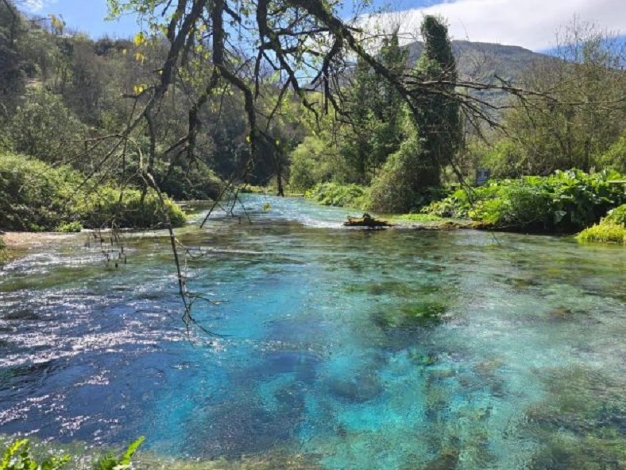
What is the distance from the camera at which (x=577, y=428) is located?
13.8 ft

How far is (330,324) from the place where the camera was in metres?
7.08

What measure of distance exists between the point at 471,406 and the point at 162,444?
8.84 ft

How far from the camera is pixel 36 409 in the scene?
461 centimetres

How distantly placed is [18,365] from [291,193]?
1595 inches

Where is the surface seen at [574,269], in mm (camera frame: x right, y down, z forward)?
(5418, 707, 10535)

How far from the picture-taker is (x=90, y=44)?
63.2m

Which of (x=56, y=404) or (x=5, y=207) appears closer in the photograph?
(x=56, y=404)

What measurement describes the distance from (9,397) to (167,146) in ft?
9.62

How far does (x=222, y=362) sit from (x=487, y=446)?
295 centimetres

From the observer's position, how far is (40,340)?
6.29 meters

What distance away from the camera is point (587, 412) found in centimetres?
447

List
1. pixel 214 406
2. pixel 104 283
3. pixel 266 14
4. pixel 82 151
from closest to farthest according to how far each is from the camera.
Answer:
pixel 82 151
pixel 266 14
pixel 214 406
pixel 104 283

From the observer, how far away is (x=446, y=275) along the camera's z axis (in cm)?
1013

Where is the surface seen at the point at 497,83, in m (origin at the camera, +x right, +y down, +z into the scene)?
(1.22, -1.00, 3.36)

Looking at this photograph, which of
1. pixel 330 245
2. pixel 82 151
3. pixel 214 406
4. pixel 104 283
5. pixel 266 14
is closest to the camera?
pixel 82 151

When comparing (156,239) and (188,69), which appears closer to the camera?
(188,69)

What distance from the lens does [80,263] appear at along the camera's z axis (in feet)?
36.1

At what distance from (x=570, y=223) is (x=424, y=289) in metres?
10.1

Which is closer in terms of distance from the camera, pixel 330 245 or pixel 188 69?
pixel 188 69

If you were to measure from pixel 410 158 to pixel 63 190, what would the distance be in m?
15.6

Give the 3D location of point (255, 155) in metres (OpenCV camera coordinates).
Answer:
(-0.39, -0.54, 3.47)

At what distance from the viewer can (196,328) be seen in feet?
22.8
